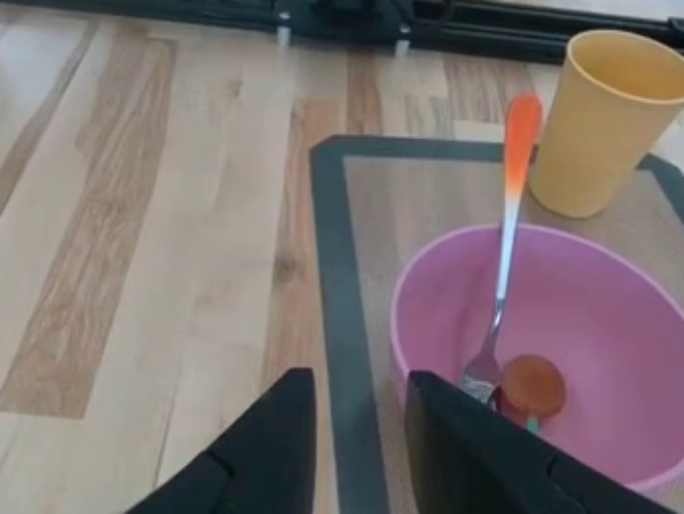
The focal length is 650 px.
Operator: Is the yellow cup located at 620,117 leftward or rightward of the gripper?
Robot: right
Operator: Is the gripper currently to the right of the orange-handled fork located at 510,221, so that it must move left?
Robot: no
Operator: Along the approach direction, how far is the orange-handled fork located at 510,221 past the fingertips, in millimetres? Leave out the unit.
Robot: 234
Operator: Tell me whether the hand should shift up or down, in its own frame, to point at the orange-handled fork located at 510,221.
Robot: down
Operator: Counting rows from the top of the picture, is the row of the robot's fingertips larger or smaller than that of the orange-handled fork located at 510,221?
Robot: larger
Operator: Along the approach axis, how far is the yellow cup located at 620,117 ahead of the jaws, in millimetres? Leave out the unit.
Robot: 305
